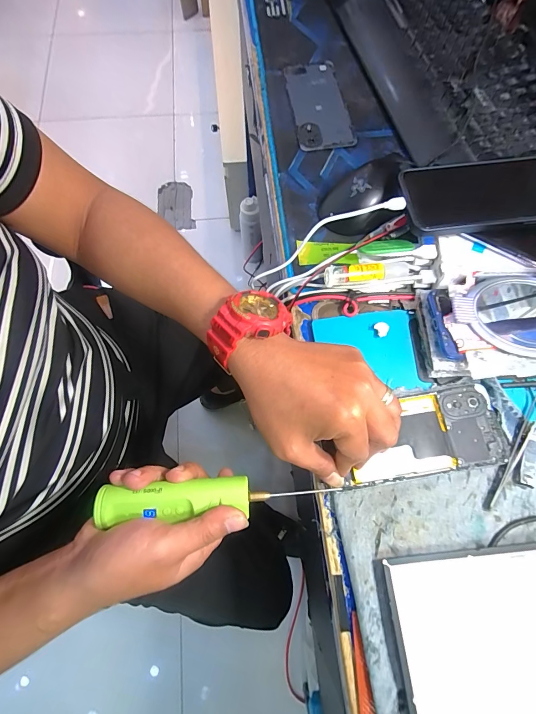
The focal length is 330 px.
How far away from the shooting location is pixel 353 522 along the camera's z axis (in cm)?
27.5

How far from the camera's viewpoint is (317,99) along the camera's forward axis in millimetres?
464

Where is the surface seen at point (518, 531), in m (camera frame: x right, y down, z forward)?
(0.212, 0.150, 0.275)

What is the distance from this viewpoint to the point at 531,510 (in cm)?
28.1

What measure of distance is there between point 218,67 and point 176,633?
238.1 centimetres

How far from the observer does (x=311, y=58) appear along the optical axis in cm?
48.0

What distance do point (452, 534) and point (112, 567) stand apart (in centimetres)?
26.5

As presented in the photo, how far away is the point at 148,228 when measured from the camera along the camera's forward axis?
30.5 cm

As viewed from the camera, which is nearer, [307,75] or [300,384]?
[300,384]

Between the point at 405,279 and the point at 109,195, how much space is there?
30.8cm

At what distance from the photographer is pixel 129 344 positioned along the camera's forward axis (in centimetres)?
54.6

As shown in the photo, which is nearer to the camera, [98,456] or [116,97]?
[98,456]

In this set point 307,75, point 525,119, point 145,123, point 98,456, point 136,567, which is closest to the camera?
point 136,567

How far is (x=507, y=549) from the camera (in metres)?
0.26

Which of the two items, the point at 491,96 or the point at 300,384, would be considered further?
the point at 491,96

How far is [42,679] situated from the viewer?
111.7 centimetres

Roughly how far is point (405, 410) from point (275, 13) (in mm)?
641

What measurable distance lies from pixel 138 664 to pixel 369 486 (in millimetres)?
1461

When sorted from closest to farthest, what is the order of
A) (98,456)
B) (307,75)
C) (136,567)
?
(136,567), (98,456), (307,75)

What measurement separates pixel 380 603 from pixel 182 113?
2042 mm

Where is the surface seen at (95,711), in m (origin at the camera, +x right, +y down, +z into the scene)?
(-0.563, 1.165, 1.028)

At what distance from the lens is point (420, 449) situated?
0.29 metres

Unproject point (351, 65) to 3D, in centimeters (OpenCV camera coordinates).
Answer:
(11.8, -40.8, 48.8)
